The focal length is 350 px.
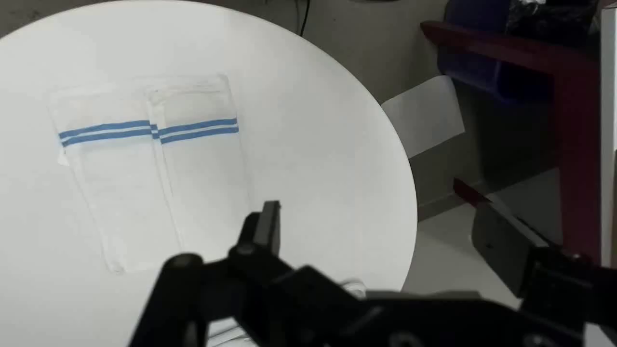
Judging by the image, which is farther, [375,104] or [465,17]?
[465,17]

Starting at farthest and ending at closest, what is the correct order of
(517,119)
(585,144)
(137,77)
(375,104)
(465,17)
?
1. (517,119)
2. (465,17)
3. (585,144)
4. (375,104)
5. (137,77)

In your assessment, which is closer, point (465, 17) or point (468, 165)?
point (465, 17)

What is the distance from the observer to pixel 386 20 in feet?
4.145

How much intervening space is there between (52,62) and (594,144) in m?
0.972

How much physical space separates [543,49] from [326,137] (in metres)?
0.568

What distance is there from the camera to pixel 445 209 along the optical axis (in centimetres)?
143.9

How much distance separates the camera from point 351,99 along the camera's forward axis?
1.969 ft

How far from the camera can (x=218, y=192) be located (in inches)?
24.51

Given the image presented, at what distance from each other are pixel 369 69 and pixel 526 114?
0.695 m

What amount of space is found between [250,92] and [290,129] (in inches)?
3.56

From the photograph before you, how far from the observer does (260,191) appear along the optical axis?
634 millimetres

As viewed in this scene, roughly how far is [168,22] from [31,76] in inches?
8.30

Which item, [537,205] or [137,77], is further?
[537,205]

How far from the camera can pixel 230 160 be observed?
0.597 metres

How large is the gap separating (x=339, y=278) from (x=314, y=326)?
668mm

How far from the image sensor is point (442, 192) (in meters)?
1.517

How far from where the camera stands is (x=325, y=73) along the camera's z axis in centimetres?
57.8

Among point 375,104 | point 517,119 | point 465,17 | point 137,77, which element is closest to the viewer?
point 137,77

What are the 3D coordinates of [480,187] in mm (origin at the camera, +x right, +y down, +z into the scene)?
(730, 55, 1511)

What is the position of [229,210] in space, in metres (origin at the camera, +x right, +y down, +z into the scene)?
(-0.144, 0.065, 0.636)

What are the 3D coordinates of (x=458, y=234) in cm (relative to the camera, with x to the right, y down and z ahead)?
(53.8, 21.8, 128.4)

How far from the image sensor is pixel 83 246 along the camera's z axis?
0.620 metres
